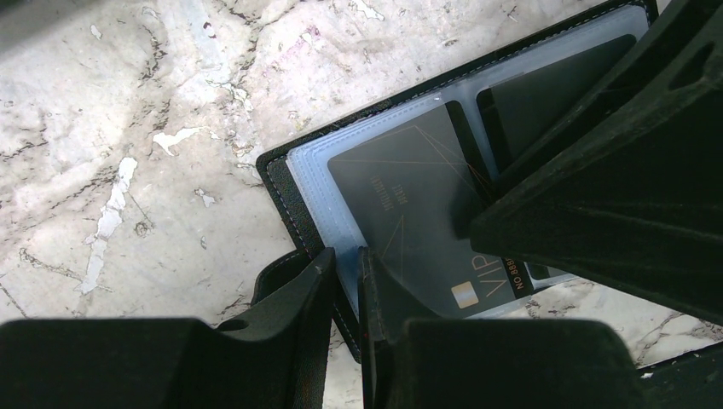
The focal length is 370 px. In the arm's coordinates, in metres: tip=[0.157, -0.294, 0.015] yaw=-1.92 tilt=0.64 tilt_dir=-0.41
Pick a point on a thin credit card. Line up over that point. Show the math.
Thin credit card: pixel (415, 187)
Spot straight below the gripper: (346, 253)
Offset right in the image: about 0.027 m
Offset up in the image: about 0.028 m
Image right, in the arm's axes = (cos(yaw), sin(yaw)) = (cos(-1.92), sin(-1.92)) = (-0.342, -0.940)
Image up, in the arm's axes = (-sin(yaw), cos(yaw)) = (0.940, -0.342)
Move = offset right * image right + offset up * image up = 0.027 * (-0.342, -0.940) + 0.028 * (0.940, -0.342) = (0.017, -0.035) m
Target = tip + move = (0.157, -0.294) + (0.017, -0.035) = (0.174, -0.329) m
Distance to move = sqrt(0.017^2 + (-0.035)^2) = 0.039 m
Already lined up (within 0.02 m)? 0.039 >= 0.02, so no
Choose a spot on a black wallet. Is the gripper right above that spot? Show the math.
Black wallet: pixel (420, 151)
Spot straight below the gripper: (346, 253)
Offset right in the image: about 0.028 m
Offset up in the image: about 0.042 m
Image right, in the arm's axes = (cos(yaw), sin(yaw)) = (cos(-1.92), sin(-1.92)) = (-0.342, -0.940)
Image up, in the arm's axes = (-sin(yaw), cos(yaw)) = (0.940, -0.342)
Move = offset right * image right + offset up * image up = 0.028 * (-0.342, -0.940) + 0.042 * (0.940, -0.342) = (0.030, -0.041) m
Target = tip + move = (0.157, -0.294) + (0.030, -0.041) = (0.187, -0.335) m
Distance to move = sqrt(0.030^2 + (-0.041)^2) = 0.051 m
Lined up (within 0.02 m)? 0.051 >= 0.02, so no
